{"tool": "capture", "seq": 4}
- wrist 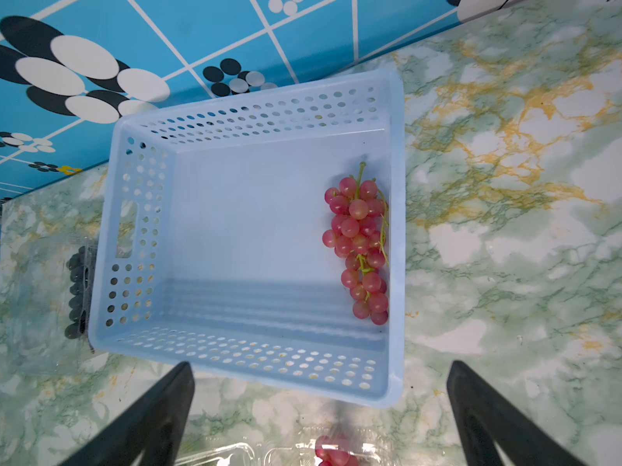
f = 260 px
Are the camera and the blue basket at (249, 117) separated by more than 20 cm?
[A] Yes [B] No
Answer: [A]
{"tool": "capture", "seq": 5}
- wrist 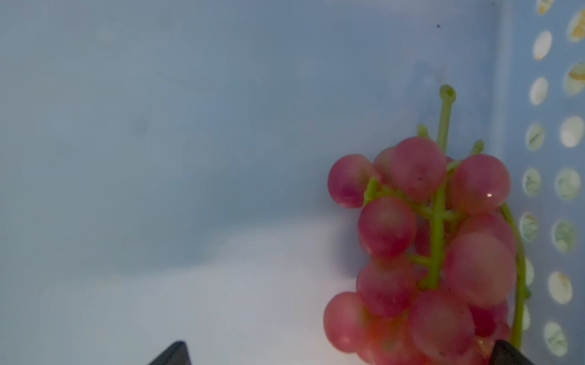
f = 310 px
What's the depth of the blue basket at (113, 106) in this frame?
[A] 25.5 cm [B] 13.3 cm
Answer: [B]
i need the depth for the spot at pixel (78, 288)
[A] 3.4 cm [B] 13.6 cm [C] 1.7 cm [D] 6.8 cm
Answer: [B]
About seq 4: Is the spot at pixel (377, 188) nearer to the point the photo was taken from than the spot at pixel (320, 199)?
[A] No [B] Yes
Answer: [B]
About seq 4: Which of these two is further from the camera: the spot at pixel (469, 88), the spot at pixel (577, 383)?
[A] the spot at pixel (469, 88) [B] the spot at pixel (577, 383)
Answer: [A]
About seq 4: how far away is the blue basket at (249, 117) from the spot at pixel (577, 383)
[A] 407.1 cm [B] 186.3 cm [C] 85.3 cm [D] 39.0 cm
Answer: [D]
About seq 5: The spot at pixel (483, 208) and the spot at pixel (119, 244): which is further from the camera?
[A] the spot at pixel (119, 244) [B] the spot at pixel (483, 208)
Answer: [A]
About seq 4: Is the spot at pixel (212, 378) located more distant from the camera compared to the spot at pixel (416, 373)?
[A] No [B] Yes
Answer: [B]
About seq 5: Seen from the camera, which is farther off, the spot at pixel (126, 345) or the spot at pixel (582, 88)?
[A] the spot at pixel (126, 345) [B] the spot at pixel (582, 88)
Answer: [A]
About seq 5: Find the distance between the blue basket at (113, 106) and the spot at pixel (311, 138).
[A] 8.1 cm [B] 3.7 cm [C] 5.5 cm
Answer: [A]
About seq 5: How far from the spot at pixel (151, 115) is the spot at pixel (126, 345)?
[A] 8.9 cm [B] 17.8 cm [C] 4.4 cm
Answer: [A]
